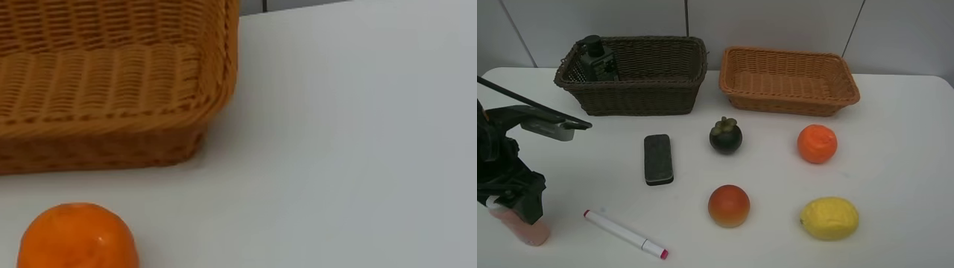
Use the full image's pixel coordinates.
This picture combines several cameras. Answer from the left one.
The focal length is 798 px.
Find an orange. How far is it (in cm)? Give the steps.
Pixel: (76, 264)
Endpoints: (17, 266), (138, 266)
Span in pixels = 138 - 17 = 121 px
Physical span ≈ 6.9 cm
Distance from the camera = focal length · physical span / span in pixels = 798 · 6.9 / 121 = 45.5 cm
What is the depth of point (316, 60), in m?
0.621
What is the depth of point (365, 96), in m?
0.586
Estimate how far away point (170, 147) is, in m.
0.541
